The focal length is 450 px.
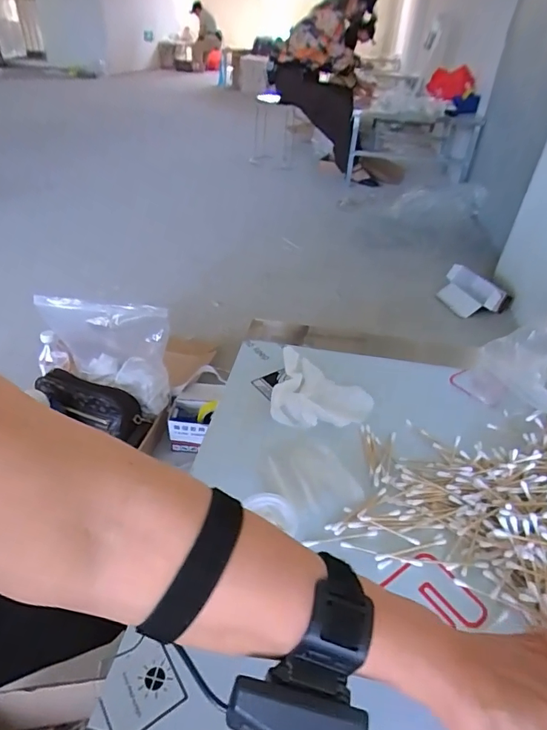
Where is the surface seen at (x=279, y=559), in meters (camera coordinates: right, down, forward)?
(0.003, 0.107, 0.248)

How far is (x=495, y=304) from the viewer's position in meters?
1.586

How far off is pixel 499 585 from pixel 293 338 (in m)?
0.414

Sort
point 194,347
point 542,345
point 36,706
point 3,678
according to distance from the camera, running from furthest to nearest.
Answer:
point 194,347
point 36,706
point 542,345
point 3,678

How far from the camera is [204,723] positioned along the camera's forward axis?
298mm

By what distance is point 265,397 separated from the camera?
1.869ft

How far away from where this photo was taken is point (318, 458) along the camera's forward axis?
478mm

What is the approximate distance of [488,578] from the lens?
38.3cm

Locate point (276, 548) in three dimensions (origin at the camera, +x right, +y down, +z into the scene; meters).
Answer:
(0.002, 0.103, 0.251)

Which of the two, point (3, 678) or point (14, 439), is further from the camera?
point (3, 678)

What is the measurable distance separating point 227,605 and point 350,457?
0.272 meters

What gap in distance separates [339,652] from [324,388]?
0.351 m

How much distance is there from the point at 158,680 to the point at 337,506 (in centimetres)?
20.5

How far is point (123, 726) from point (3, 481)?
0.227 meters

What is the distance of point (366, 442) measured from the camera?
0.500 m

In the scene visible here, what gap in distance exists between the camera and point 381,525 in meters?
0.417

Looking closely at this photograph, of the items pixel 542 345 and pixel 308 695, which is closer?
pixel 308 695

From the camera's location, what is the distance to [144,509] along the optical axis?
21.8 centimetres

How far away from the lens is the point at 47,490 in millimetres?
187

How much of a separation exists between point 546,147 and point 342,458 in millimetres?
1892

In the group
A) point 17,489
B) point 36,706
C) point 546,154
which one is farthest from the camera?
point 546,154

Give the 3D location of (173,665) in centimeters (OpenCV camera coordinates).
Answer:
(-7.2, 21.7, 32.4)

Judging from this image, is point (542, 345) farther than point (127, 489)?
Yes
